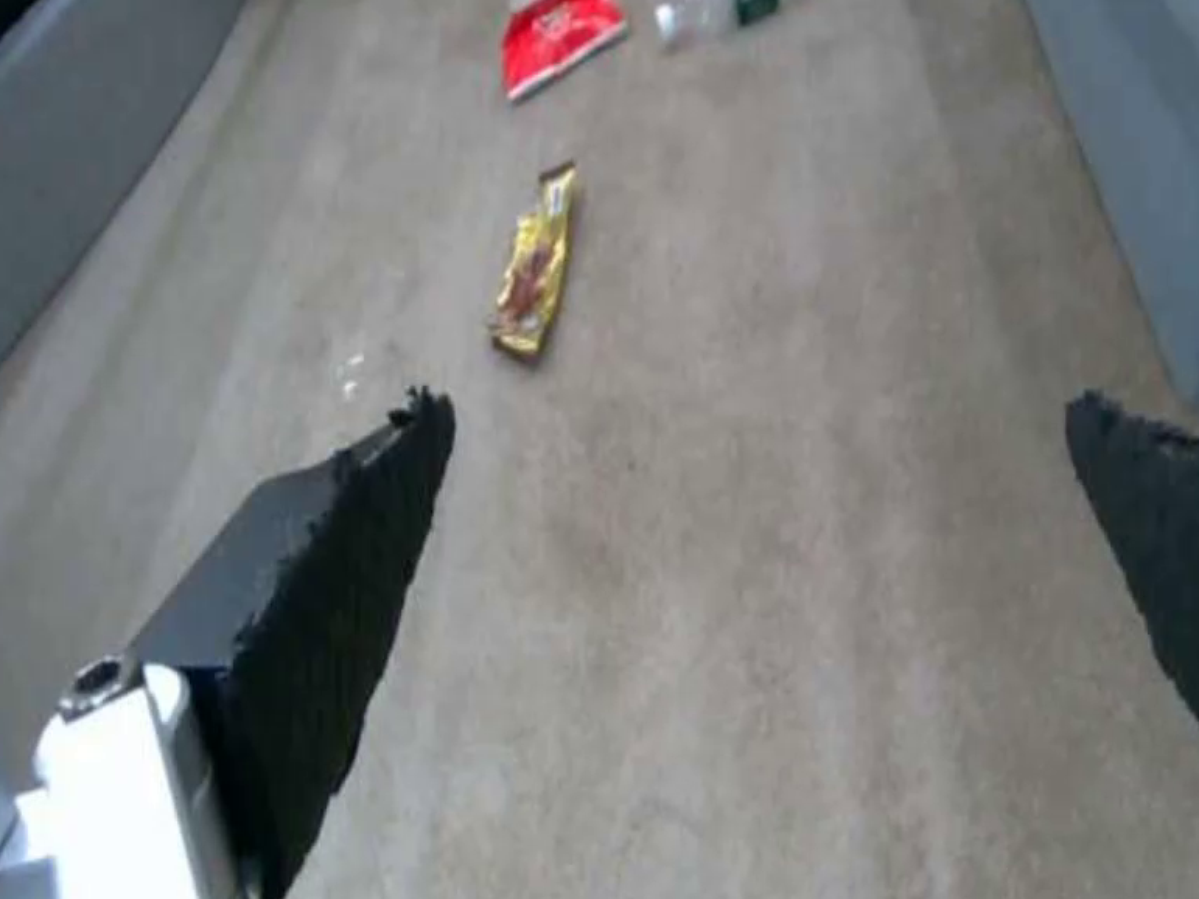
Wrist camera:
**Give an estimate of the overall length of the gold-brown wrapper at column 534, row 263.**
Roughly 0.196 m at its longest.

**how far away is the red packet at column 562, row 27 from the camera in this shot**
Approximately 0.954 m.

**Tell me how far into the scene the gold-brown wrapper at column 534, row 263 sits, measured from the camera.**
The depth is 0.772 m.

